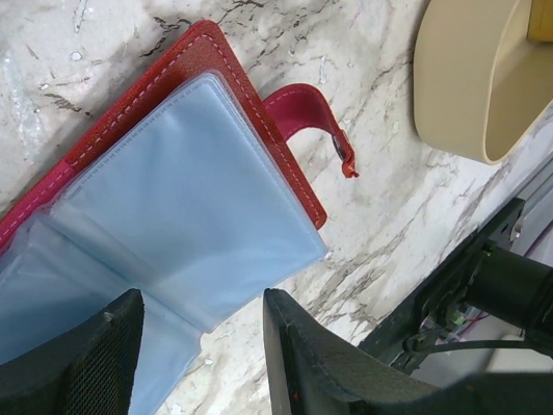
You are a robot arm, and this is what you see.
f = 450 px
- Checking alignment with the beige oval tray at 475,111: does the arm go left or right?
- right
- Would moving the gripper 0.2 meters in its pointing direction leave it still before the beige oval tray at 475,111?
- no
